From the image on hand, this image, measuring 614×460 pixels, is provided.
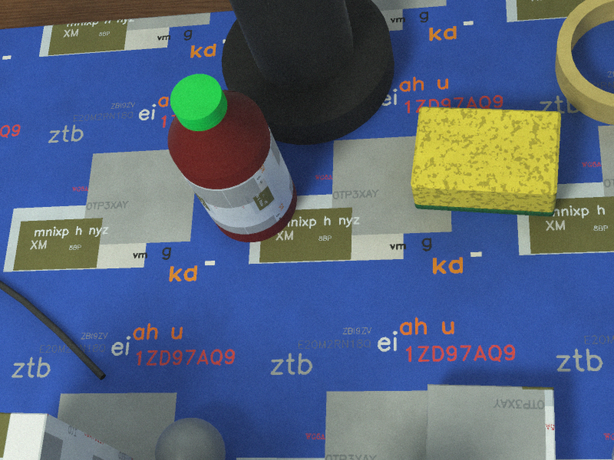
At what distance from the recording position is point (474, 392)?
575 millimetres

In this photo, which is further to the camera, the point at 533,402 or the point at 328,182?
the point at 328,182

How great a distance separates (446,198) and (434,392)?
130 mm

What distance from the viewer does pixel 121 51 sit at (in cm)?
75.3

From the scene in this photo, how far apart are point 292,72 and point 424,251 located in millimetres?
146

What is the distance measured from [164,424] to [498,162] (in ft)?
0.891

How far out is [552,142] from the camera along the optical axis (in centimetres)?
61.8

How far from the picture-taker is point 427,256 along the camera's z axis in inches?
25.31

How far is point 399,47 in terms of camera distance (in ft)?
2.328

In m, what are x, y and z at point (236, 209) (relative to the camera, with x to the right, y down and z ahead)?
(-0.044, -0.013, 0.620)

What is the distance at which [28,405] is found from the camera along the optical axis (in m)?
0.653

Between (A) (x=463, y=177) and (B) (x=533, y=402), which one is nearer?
(B) (x=533, y=402)

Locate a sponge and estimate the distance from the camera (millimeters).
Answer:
(486, 160), 621 millimeters

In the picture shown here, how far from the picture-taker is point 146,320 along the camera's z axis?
26.05 inches

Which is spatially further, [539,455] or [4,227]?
[4,227]

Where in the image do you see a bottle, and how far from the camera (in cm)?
[230,159], 57.4 cm

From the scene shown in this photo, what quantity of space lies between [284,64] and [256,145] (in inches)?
3.35

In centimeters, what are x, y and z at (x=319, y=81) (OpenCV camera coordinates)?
(0.9, -10.0, 66.2)

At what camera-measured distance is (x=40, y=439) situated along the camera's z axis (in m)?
0.501
